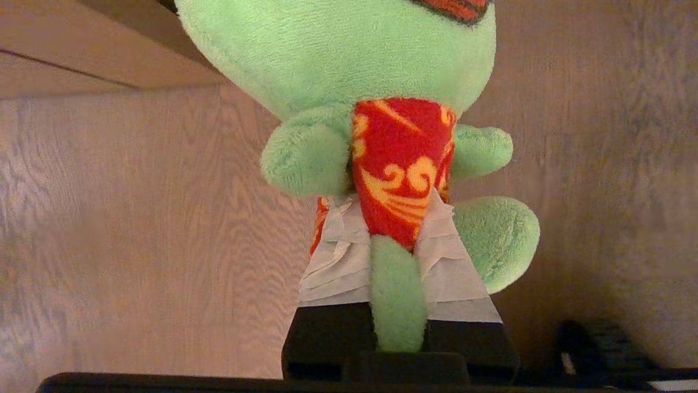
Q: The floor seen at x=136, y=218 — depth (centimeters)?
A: 60.1
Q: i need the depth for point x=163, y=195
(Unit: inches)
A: 23.3
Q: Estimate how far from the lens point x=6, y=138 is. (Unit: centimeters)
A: 58.7
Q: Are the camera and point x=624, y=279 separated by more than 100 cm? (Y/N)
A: N
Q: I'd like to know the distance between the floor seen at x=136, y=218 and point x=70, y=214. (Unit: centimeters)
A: 11.9
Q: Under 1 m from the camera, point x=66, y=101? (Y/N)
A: Y
